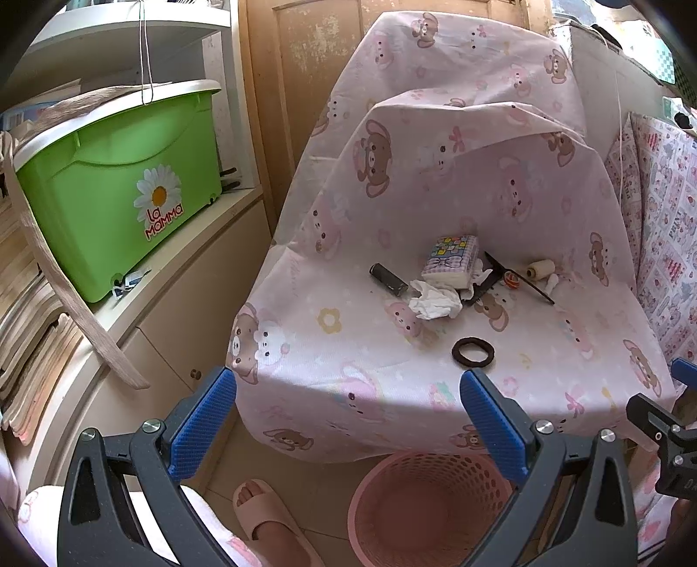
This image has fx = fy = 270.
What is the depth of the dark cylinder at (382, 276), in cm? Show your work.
True span ≈ 5.1 cm
Edge pixels: (370, 266), (404, 293)
Span in the image = √((404 - 370)² + (293 - 266)²) = 43 px
Distance from the camera = focal length × true span / span in the image = 270 × 5.1 / 43 = 32.0 cm
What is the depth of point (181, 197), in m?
0.408
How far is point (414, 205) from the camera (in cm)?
32.0
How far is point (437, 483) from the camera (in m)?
0.429
